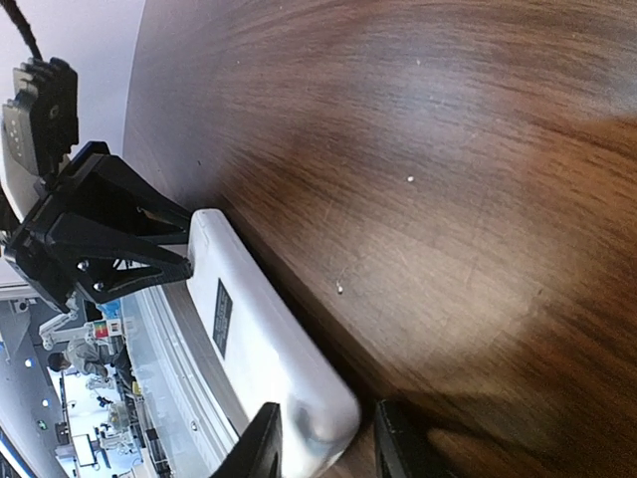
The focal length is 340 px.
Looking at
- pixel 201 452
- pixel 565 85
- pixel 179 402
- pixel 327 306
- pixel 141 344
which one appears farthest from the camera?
pixel 141 344

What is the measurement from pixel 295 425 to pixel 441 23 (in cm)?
12.2

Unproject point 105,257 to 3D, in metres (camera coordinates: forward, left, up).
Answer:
(0.149, 0.113, -0.011)

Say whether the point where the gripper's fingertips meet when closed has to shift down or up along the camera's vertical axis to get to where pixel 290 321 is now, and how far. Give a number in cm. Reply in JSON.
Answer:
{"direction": "up", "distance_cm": 2.5}

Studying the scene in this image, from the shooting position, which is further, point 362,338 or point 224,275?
point 224,275

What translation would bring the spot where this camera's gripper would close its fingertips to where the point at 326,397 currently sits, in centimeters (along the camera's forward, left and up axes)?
(0.0, 0.1, 0.7)

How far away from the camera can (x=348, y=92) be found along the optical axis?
97 mm

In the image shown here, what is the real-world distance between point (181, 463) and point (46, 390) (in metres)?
4.54

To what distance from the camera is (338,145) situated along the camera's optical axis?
0.335 ft

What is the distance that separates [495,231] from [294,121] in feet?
0.27

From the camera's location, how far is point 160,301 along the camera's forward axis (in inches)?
13.28

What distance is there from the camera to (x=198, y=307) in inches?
6.63

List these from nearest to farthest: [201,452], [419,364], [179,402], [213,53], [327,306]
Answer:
[419,364]
[327,306]
[213,53]
[201,452]
[179,402]

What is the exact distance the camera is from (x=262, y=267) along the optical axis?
14.5 cm

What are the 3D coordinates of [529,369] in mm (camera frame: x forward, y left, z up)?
(60, -45, -29)

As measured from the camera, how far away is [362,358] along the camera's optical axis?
0.10 metres

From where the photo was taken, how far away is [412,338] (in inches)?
3.36

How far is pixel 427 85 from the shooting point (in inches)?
2.97

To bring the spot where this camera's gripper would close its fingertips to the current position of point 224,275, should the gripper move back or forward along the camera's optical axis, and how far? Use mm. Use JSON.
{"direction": "forward", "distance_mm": 42}

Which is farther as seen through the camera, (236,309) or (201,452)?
(201,452)

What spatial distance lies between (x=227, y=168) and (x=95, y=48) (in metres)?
0.61

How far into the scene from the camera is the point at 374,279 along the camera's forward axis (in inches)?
3.73

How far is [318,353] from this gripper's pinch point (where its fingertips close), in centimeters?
2.2

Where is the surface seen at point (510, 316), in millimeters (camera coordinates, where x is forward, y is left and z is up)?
(64, -40, -17)

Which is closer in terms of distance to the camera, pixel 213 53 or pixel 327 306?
pixel 327 306

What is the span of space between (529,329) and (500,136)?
0.04 m

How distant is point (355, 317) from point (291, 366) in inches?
1.01
